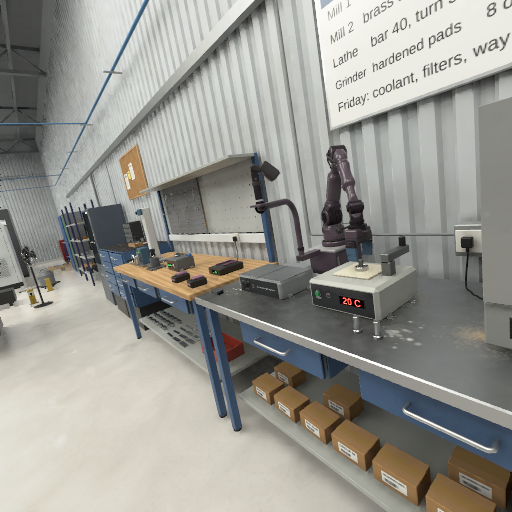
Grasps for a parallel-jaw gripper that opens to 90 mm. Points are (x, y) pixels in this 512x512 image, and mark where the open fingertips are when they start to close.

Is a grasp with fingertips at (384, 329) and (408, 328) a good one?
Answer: No

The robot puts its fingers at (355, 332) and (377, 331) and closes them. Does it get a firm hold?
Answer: No

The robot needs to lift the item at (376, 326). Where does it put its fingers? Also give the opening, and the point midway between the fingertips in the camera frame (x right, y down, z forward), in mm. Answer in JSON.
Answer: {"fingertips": [[368, 331], [386, 331]], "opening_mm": 48, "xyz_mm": [361, 224, 885]}

